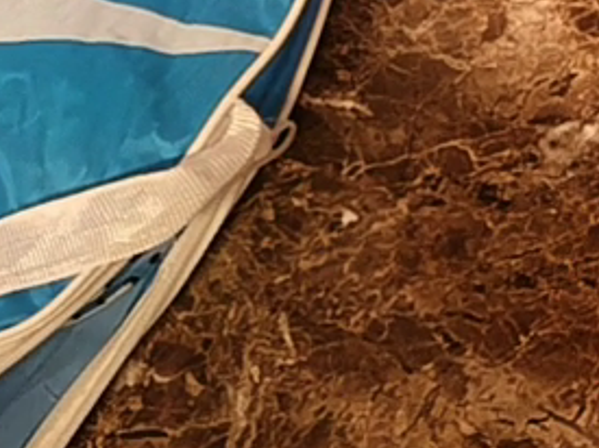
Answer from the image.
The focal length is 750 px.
[request] Not the pixel distance, the real one: how far is point [480, 57] from point [247, 66]?
[reply] 2.2 in.
[request] From this vantage point, how far off is point [247, 66]?
[reply] 6.7 in.
[request] Camera-to-point [358, 179] range?
[reply] 7.1 in.
[request] Estimate the camera's range to point [432, 414].
[reply] 6.3 in.
